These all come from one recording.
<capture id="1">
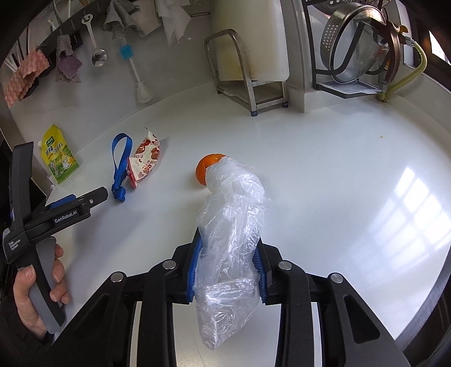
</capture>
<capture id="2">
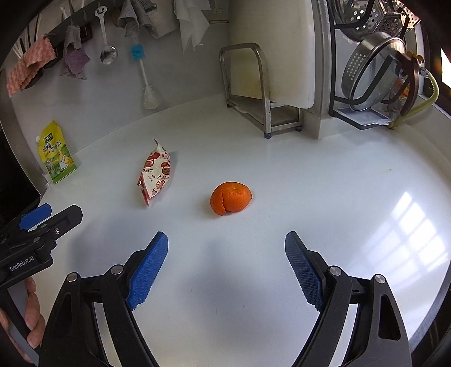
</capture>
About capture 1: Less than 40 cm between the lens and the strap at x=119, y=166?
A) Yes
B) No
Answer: A) Yes
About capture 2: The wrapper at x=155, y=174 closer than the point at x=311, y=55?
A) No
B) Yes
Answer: A) No
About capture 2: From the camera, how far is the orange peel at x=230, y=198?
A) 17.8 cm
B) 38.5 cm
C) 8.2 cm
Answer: A) 17.8 cm
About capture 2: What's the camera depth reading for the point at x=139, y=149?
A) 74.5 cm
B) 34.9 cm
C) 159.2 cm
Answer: B) 34.9 cm
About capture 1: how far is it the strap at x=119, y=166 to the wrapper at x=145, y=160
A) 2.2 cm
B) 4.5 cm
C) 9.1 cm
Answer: B) 4.5 cm
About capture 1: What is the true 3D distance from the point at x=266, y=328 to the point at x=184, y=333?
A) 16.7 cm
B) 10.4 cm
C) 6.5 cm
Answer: C) 6.5 cm
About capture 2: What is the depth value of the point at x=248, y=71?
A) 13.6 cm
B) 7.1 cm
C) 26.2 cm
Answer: C) 26.2 cm
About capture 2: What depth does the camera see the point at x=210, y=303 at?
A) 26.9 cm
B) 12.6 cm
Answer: B) 12.6 cm
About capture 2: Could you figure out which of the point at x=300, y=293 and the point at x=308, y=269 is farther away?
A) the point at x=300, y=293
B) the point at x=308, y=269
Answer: A) the point at x=300, y=293
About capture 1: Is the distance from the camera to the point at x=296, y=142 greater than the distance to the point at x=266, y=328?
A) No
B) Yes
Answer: B) Yes
